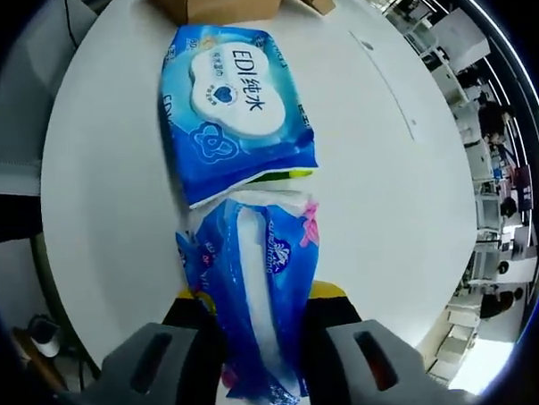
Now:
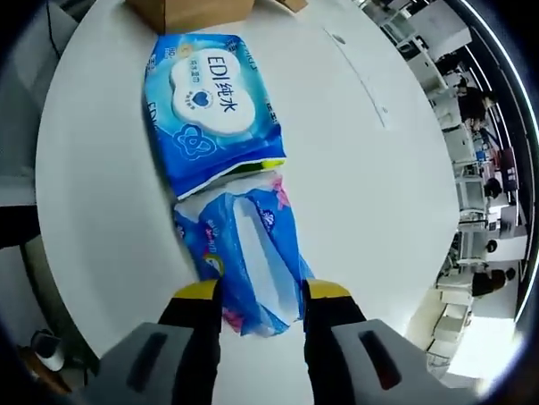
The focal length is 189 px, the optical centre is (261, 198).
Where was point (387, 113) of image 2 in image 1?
[416, 125]
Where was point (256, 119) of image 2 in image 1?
[286, 121]
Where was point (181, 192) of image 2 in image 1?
[196, 200]
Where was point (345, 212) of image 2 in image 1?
[372, 230]
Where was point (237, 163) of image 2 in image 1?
[263, 170]
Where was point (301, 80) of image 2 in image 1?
[331, 85]
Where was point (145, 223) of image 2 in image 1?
[152, 229]
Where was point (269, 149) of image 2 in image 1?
[300, 157]
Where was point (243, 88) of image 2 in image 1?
[271, 85]
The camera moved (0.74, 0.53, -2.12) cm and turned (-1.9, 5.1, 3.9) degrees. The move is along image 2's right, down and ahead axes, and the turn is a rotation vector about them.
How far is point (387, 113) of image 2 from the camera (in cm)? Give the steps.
In image 1: (416, 125)
Lens distortion: too large to triangulate
Depth ≈ 30.4 cm
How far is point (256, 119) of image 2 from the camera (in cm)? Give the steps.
In image 1: (286, 121)
Lens distortion: too large to triangulate
Depth ≈ 15.8 cm
